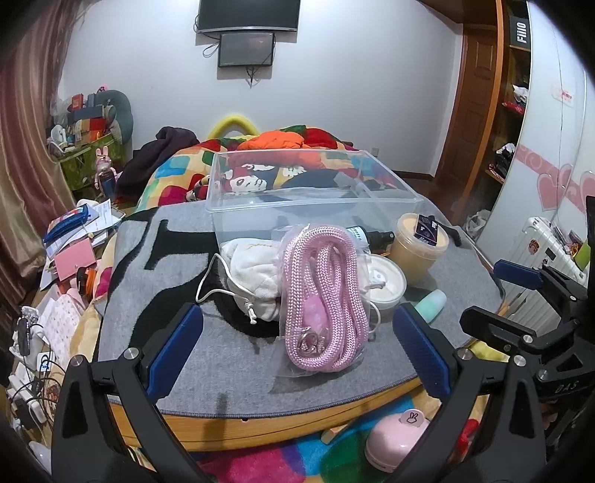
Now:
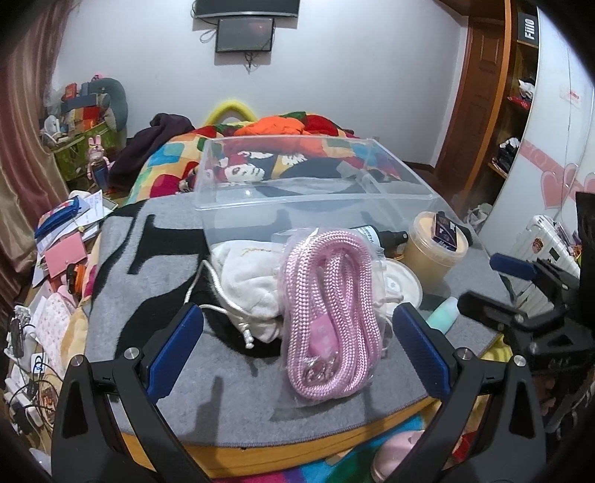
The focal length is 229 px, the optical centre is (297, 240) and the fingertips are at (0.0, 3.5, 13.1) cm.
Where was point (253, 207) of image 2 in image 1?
[257, 210]
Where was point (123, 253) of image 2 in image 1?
[139, 252]
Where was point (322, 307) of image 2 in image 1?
[314, 289]
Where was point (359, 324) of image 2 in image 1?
[347, 307]
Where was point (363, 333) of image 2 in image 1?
[351, 315]
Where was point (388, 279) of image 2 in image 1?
[374, 271]
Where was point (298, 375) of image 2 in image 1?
[293, 347]
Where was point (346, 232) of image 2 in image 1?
[333, 227]
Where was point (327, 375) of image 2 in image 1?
[319, 349]
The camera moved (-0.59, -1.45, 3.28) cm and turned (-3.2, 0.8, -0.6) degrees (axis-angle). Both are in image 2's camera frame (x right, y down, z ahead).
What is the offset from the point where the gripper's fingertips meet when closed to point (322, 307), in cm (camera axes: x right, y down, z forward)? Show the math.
Same point in image 1: (314, 289)
Lens distortion: small
Corrected for the turn = (314, 289) rotated by (3.2, -0.8, 0.6) degrees = (310, 276)
Parallax in y = 276 - 307 = -31 px
Pixels from centre = 276 - 240 = 36 px
Depth = (focal length * move down - pixels from centre * move ahead) / parallax = (229 * (-1.45) - 36 * 3.28) / (-31) = (-332.05 - 118.08) / (-31) = -450.13 / (-31) = 14.5 cm
Right of the camera ≈ 1.6 cm
Down from the camera ≈ 4.5 cm
Offset = (right, down, depth) - fingertips = (1.6, 4.5, 14.5) - (0.0, 3.5, 13.1) = (1.6, 1.0, 1.4) cm
Between the fingers? maybe
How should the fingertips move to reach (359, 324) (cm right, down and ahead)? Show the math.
Same point in image 1: (347, 307)
Lens distortion: too large to triangulate
Depth ≈ 15.0 cm
Right of the camera ≈ 4.3 cm
Down from the camera ≈ 6.0 cm
Offset = (right, down, depth) - fingertips = (4.3, 6.0, 15.0) - (0.0, 3.5, 13.1) = (4.3, 2.5, 1.9) cm
Between the fingers? no
